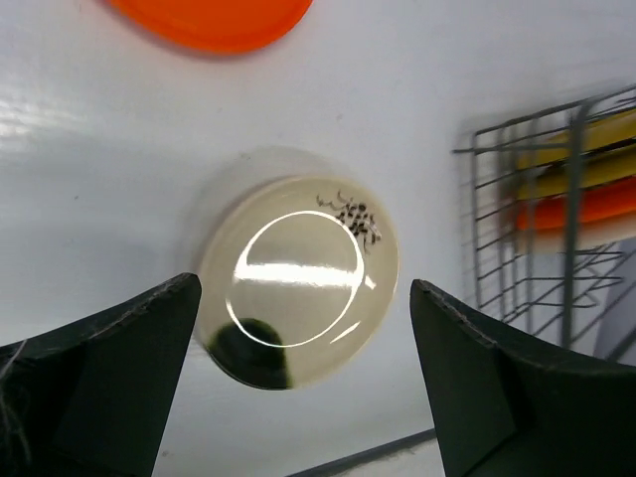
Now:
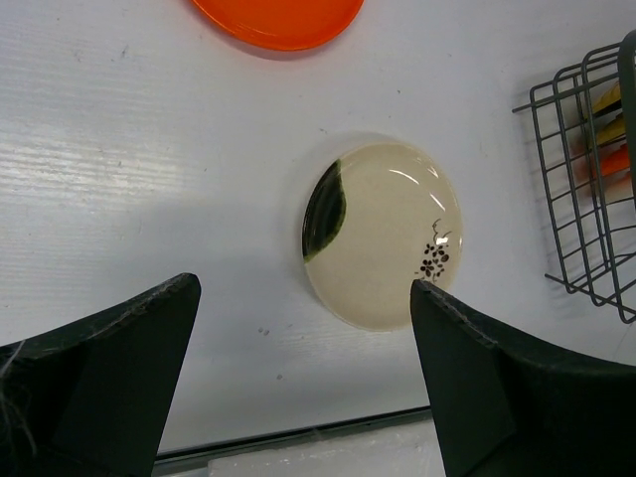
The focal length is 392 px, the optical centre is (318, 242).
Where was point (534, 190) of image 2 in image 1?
[463, 235]
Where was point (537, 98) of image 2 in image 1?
[479, 145]
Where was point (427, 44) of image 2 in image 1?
[376, 68]
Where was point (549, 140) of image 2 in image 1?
[484, 188]
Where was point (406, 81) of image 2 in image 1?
[349, 108]
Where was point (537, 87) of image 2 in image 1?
[480, 133]
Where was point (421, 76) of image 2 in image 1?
[366, 103]
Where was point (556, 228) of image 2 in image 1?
[480, 274]
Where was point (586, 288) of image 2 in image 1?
hidden
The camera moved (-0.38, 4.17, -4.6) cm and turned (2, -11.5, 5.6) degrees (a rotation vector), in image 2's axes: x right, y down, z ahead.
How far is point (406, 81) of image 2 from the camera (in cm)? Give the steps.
Same point in image 1: (349, 108)
Lens distortion: small
With the camera's turn undone = (349, 108) rotated by (-2, 11.5, -5.6) degrees = (416, 113)
Parallax in y = 113 - 81 = 32 px
Pixels from centre = 113 - 242 = -129 px
Depth = (focal length * move down - pixels from centre * move ahead) / parallax = (392 * 4.17 - (-129) * (-4.6)) / 32 = (1634.64 - 593.4) / 32 = 1041.24 / 32 = 32.5 cm
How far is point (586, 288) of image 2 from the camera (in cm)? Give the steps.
Same point in image 1: hidden, so can't triangulate
Estimated depth ≈ 43.8 cm
